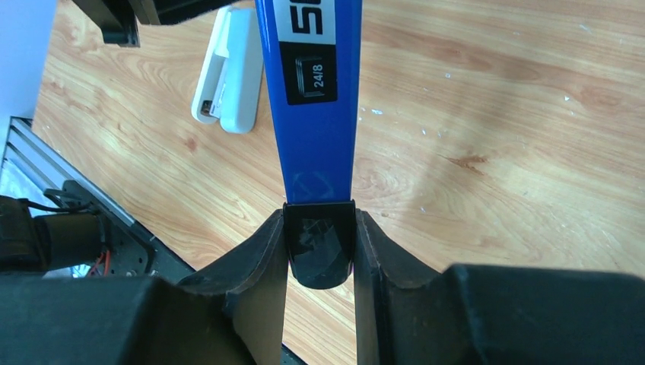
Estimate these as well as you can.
The surface at (137, 95) is at a depth of 15.0 inches.
The surface at (109, 344) is at a depth of 1.2 inches.
The surface at (202, 346) is at a depth of 2.0 inches.
The surface at (84, 56) is at a depth of 17.1 inches.
The surface at (458, 144) is at a depth of 8.5 inches.
